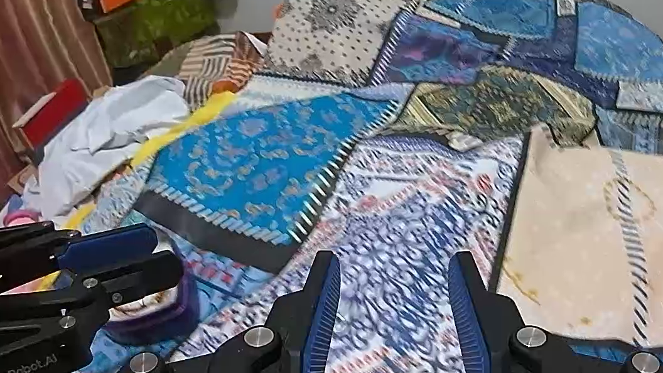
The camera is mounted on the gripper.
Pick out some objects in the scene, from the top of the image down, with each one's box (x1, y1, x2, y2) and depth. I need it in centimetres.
- white cloth: [23, 76, 189, 220], 73.9 cm
- purple round container: [104, 238, 199, 345], 24.0 cm

